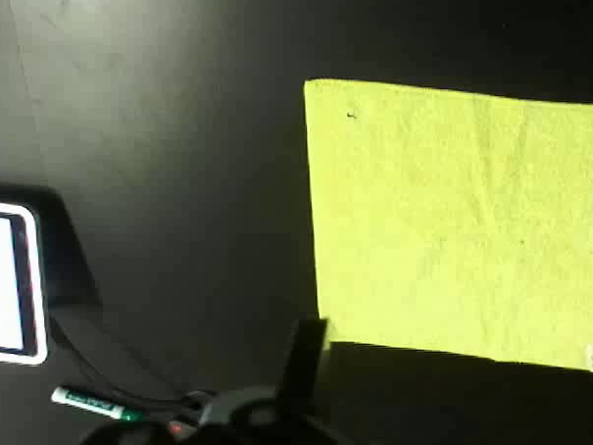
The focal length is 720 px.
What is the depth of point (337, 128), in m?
0.72
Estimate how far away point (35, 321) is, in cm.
86.2
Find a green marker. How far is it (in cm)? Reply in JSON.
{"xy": [65, 396], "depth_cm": 100.2}
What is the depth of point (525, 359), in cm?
84.1
